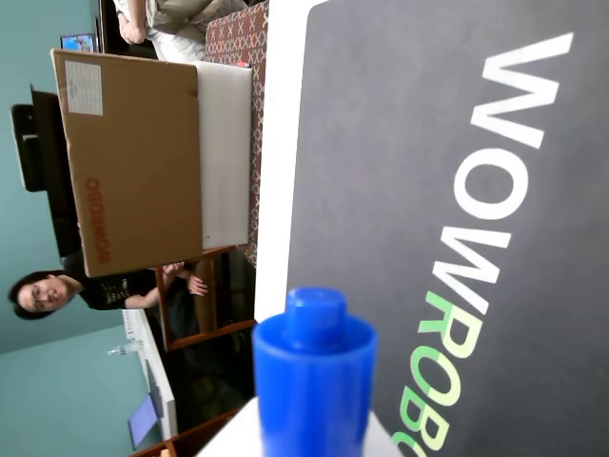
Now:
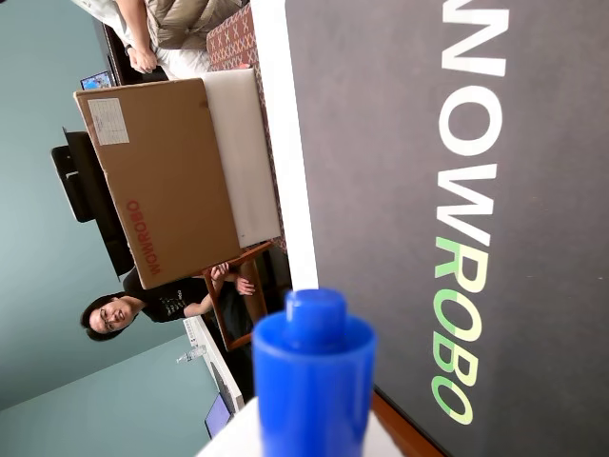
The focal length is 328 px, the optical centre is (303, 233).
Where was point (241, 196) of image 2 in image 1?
[214, 196]
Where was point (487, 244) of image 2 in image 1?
[483, 312]
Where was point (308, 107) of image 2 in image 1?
[312, 125]
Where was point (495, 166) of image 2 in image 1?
[508, 236]
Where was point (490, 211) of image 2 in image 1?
[493, 280]
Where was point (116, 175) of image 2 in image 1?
[80, 148]
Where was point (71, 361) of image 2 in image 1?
out of view
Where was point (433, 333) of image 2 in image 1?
[404, 388]
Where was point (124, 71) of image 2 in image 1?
[110, 38]
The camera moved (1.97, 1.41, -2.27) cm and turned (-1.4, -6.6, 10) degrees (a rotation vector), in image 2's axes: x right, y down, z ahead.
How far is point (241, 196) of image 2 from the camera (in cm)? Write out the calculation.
In image 1: (214, 196)
Lens distortion: small
With the camera's turn undone = (214, 196) rotated by (1.4, 6.6, -10) degrees = (248, 201)
Shift in x = 248 - 241 = 7 px, too small to triangulate
Depth by eye ≈ 76.6 cm
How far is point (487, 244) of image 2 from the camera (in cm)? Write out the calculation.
In image 1: (483, 312)
Lens distortion: small
With the camera's turn undone = (483, 312) rotated by (1.4, 6.6, -10) degrees = (546, 271)
Shift in x = 546 - 487 = 59 px
Pixels from centre = 546 - 303 = 243 px
Depth = (focal length × move right - pixels from centre × move ahead) / shift = (328 × 1.97 - 243 × (-2.27)) / 59 = (646.16 - (-551.61)) / 59 = 1197.77 / 59 = 20.3 cm
